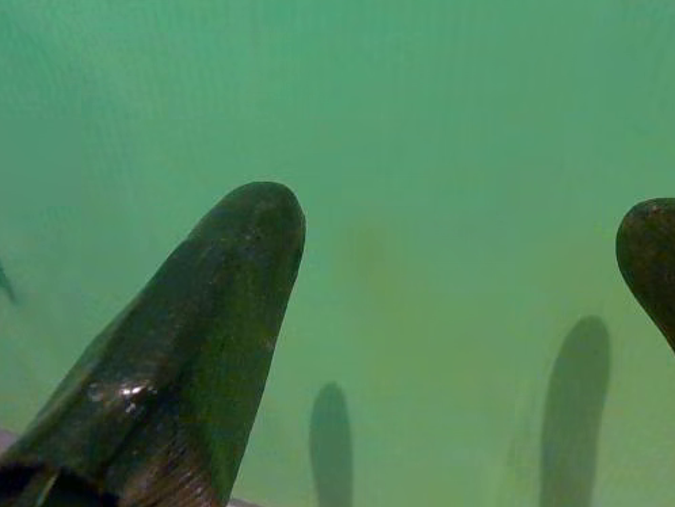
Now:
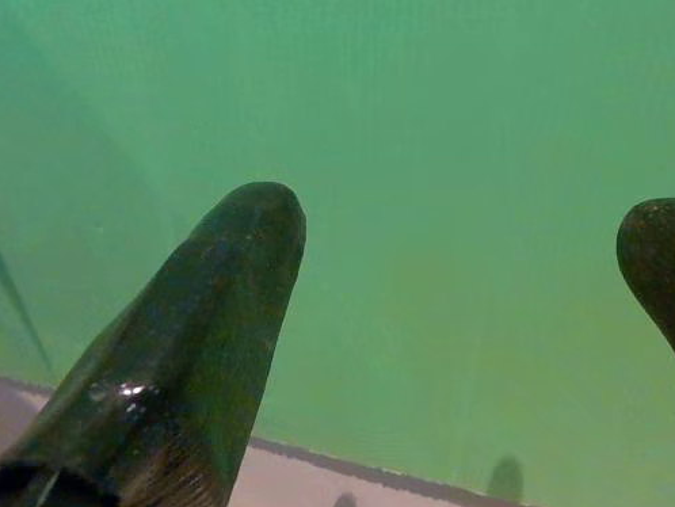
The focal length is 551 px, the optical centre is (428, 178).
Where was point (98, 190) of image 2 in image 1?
[164, 219]
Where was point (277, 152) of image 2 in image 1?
[352, 184]
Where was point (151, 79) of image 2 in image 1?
[224, 107]
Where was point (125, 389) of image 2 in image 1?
on the gripper
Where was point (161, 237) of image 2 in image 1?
hidden
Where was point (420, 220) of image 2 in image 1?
[504, 259]
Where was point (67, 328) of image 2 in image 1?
hidden
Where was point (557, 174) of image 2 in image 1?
hidden
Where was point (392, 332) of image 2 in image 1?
[465, 377]
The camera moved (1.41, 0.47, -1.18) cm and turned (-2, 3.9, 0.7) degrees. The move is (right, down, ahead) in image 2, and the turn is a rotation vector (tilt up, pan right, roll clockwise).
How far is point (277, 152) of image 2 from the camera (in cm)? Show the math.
In image 1: (352, 184)
Lens distortion: small
Corrected for the turn = (352, 184) rotated by (2, -3.9, -0.7) degrees = (313, 166)
Shift in x = 313 − 277 = 36 px
Pixels from centre = 313 − 428 = -115 px
Depth = (focal length × move right − pixels from centre × move ahead) ÷ shift = (551 × 1.41 − (-115) × (-1.18)) ÷ 36 = (776.91 − 135.7) ÷ 36 = 641.21 ÷ 36 = 17.8 cm
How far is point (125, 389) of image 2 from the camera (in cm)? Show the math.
In image 1: it moves with the camera, so can't triangulate
Depth by eye ≈ 5.5 cm
